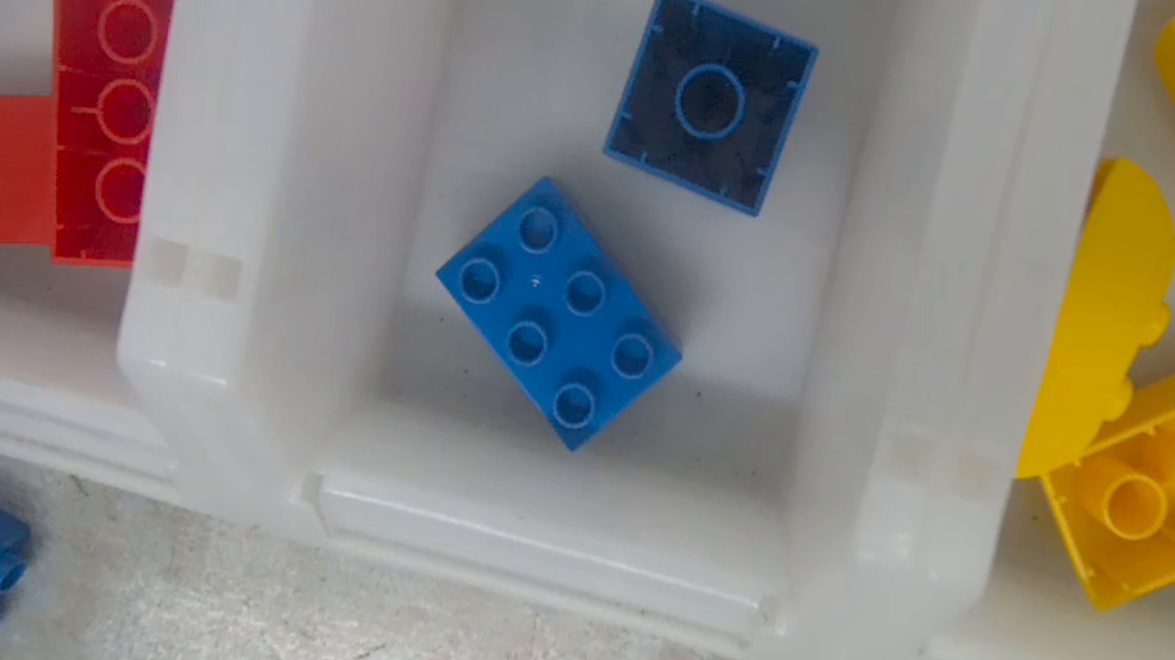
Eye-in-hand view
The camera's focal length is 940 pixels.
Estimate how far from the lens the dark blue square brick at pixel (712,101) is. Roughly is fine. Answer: 18 centimetres or so.
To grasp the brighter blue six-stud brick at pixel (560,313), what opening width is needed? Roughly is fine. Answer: I'd put it at 3 centimetres.
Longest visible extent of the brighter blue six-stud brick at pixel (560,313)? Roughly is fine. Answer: Best guess, 5 centimetres.
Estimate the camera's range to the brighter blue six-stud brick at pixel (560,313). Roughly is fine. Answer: 21 centimetres from the camera.
